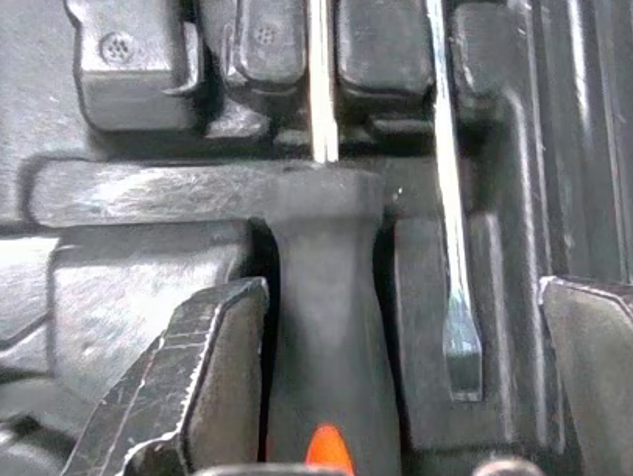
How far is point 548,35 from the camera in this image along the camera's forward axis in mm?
109

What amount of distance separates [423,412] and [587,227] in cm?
4.3

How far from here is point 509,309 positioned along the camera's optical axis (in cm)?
10.9

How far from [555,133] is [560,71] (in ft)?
0.037

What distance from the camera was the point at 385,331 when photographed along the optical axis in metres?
0.111

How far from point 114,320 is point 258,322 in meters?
0.024

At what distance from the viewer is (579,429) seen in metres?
0.095

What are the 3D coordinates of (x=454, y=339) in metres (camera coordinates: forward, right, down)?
(0.109, 0.025, 0.018)

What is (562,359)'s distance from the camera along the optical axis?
0.099 m

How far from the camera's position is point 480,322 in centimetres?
11.1

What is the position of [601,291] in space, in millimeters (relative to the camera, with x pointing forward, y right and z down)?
(88, 42, 8)

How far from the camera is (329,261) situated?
0.101 m

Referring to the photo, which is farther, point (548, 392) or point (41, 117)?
point (41, 117)

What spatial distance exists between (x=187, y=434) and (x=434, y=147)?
77mm

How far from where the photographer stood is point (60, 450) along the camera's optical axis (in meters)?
0.106

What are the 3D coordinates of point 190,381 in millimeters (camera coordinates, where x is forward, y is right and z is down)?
(70, -14, 16)

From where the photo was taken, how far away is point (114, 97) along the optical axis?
113 mm

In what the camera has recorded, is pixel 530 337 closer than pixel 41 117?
Yes

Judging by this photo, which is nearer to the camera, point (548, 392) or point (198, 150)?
point (548, 392)

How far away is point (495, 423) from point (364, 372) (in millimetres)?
28

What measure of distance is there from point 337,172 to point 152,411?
5.2cm
